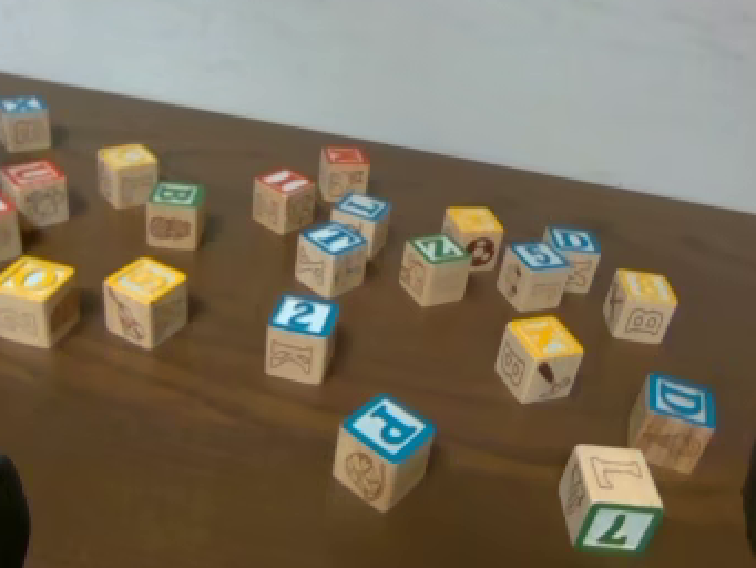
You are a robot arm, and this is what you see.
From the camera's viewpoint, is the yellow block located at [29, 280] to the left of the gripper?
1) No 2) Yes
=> 2
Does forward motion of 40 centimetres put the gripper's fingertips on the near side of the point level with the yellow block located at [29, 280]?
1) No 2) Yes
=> 1
